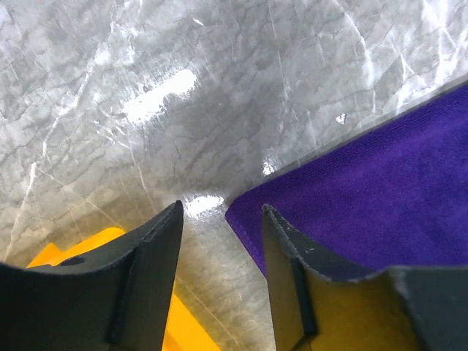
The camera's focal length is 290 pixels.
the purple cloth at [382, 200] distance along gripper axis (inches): 0.8
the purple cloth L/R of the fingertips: right
